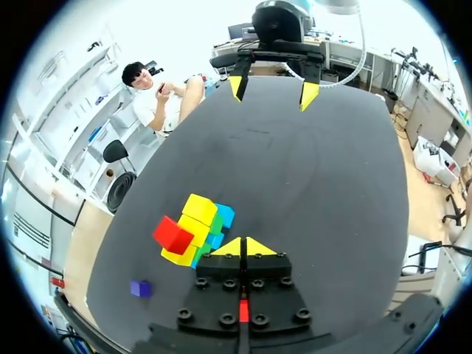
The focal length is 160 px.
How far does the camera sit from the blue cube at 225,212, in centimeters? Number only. 24.5
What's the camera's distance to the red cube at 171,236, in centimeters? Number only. 14.2
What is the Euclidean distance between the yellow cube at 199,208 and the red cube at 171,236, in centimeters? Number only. 5.4
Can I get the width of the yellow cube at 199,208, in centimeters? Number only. 4.0
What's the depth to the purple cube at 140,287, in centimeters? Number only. 19.4
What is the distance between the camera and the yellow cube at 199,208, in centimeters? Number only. 18.7
